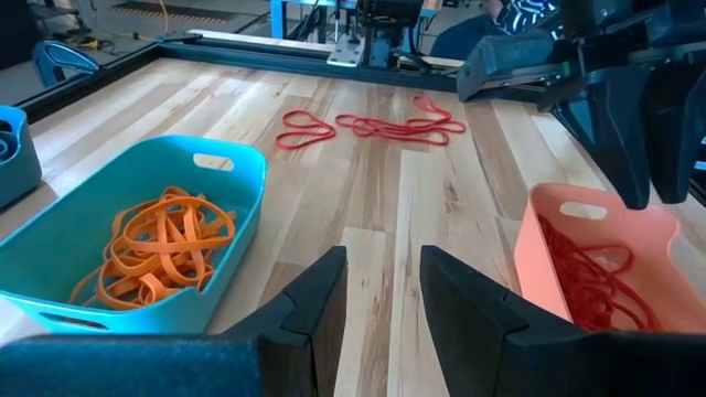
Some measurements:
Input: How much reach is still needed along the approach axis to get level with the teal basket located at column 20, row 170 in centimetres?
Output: 17.7 cm
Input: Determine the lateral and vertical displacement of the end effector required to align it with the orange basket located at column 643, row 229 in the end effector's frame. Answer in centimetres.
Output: right: 20.0 cm and down: 5.2 cm
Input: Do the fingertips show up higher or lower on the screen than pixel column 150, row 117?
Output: lower
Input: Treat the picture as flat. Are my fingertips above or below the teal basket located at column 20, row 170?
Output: below
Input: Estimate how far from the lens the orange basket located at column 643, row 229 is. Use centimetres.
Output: 25.8 cm
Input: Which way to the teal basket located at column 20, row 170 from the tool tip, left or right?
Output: left
